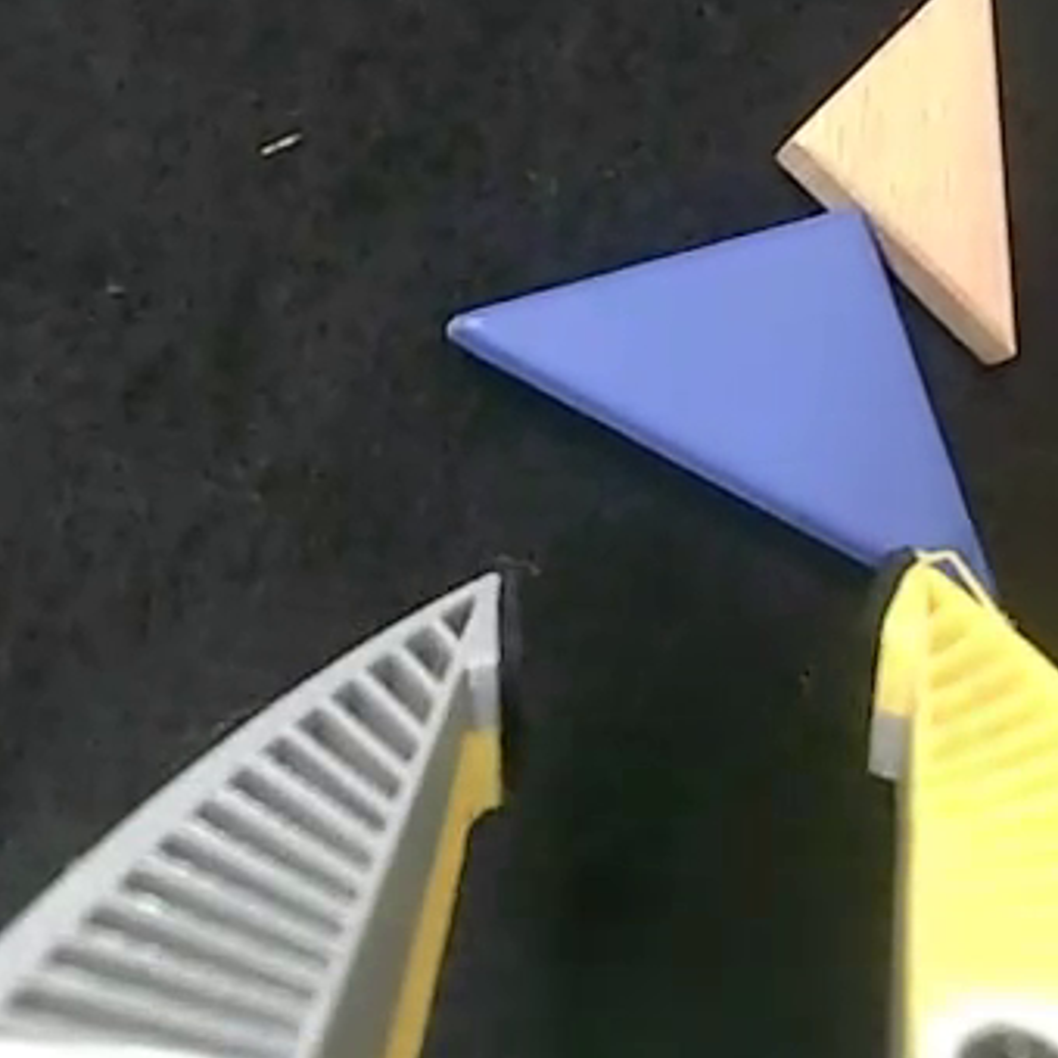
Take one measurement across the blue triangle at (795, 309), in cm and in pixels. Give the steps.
Physical size: about 3.4 cm
Edge pixels: (707, 475), (847, 212)
Apparent size = sqrt((847 - 707)^2 + (475 - 212)^2) = 298 px
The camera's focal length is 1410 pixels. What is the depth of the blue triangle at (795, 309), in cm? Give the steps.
Depth = focal length * physical size / apparent size = 1410 * 3.4 / 298 = 16.1 cm
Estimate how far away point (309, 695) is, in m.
0.109
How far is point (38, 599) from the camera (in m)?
0.145
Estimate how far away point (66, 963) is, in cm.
8.4
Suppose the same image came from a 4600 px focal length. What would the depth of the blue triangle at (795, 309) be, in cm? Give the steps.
Depth = focal length * physical size / apparent size = 4600 * 3.4 / 298 = 52.5 cm
